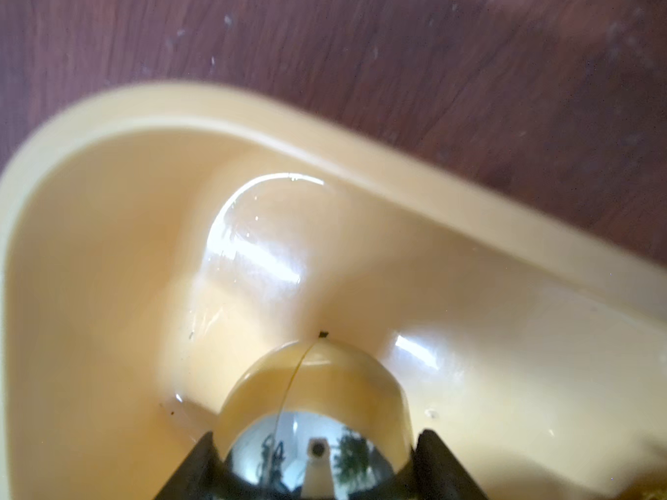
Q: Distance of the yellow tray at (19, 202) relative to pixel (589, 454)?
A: 190 mm
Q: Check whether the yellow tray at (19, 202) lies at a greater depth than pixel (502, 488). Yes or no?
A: no
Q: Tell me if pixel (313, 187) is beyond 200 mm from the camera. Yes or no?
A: no
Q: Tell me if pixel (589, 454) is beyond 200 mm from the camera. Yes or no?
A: no
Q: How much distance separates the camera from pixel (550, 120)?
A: 98 mm
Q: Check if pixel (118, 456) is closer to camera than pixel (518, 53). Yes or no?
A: no
